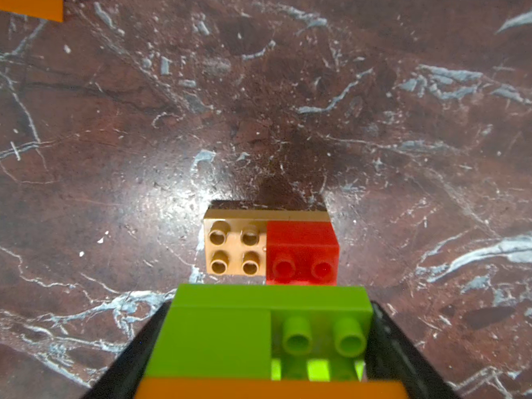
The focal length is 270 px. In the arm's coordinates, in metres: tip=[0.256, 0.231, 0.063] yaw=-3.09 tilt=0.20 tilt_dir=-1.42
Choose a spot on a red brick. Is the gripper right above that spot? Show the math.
Red brick: pixel (301, 253)
Going straight down, the gripper lands at: (269, 314)
Gap right in the image: about 0.013 m
Gap up in the image: about 0.007 m
Image right, in the arm's axes = (cos(yaw), sin(yaw)) = (cos(-3.09), sin(-3.09)) = (-0.999, -0.052)
Image up, in the arm's axes = (-sin(yaw), cos(yaw)) = (0.052, -0.999)
Move = gap right * image right + gap up * image up = 0.013 * (-0.999, -0.052) + 0.007 * (0.052, -0.999) = (-0.013, -0.008) m
New position = tip + move = (0.256, 0.231) + (-0.013, -0.008) = (0.243, 0.223) m
Distance to move = sqrt((-0.013)^2 + (-0.008)^2) = 0.015 m
Lined up (within 0.02 m)? 0.015 < 0.02, so yes
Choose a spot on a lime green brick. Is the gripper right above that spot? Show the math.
Lime green brick: pixel (264, 332)
Going straight down, the gripper lands at: (269, 314)
Gap right in the image: about -0.002 m
Gap up in the image: about 0.009 m, after correcting for the viewing angle (in raw pixels, the point is below the landing spot)
Image right, in the arm's axes = (cos(yaw), sin(yaw)) = (cos(-3.09), sin(-3.09)) = (-0.999, -0.052)
Image up, in the arm's axes = (-sin(yaw), cos(yaw)) = (0.052, -0.999)
Move = gap right * image right + gap up * image up = -0.002 * (-0.999, -0.052) + 0.009 * (0.052, -0.999) = (0.002, -0.009) m
New position = tip + move = (0.256, 0.231) + (0.002, -0.009) = (0.258, 0.222) m
Distance to move = sqrt(0.002^2 + (-0.009)^2) = 0.009 m
Lined up (within 0.02 m)? 0.009 < 0.02, so yes
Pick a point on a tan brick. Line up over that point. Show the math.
Tan brick: pixel (233, 249)
Going straight down, the gripper lands at: (269, 314)
Gap right in the image: about -0.019 m
Gap up in the image: about -0.004 m
Image right, in the arm's axes = (cos(yaw), sin(yaw)) = (cos(-3.09), sin(-3.09)) = (-0.999, -0.052)
Image up, in the arm's axes = (-sin(yaw), cos(yaw)) = (0.052, -0.999)
Move = gap right * image right + gap up * image up = -0.019 * (-0.999, -0.052) + (-0.004) * (0.052, -0.999) = (0.019, 0.005) m
New position = tip + move = (0.256, 0.231) + (0.019, 0.005) = (0.275, 0.236) m
Distance to move = sqrt(0.019^2 + 0.005^2) = 0.01965 m
Lined up already (within 0.02 m)? 0.01965 < 0.02, so yes
